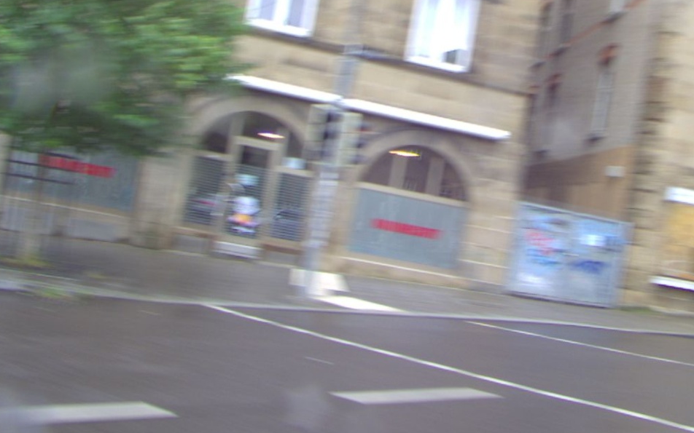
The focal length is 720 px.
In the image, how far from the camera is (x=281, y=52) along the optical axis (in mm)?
15617

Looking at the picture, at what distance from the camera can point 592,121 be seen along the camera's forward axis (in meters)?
19.7

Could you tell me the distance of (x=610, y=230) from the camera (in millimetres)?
16150

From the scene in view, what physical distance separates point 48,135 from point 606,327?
9.67m

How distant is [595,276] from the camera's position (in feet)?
53.0

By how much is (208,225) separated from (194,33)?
5930mm

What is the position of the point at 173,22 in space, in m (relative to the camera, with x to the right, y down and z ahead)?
(-2.14, -2.34, 9.30)

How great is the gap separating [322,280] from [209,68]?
5697 millimetres

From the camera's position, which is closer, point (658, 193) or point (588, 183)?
point (658, 193)

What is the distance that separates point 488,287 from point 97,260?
805 cm

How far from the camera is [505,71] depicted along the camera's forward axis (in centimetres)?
1600

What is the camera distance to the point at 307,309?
439 inches

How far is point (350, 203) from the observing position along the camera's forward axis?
1575 cm

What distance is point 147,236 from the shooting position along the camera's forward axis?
15320 millimetres

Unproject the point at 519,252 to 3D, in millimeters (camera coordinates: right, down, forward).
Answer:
(3938, 796, 16034)

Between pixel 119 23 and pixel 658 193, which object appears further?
pixel 658 193

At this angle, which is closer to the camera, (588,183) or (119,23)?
(119,23)

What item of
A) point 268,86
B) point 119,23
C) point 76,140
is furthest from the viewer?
point 268,86

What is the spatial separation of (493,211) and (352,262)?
10.9 ft

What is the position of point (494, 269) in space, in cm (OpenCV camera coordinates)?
(334, 115, 1593)

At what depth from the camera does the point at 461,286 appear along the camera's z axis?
15.9m

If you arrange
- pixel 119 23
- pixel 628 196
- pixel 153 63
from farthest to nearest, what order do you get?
1. pixel 628 196
2. pixel 119 23
3. pixel 153 63

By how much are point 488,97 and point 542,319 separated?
5305 mm
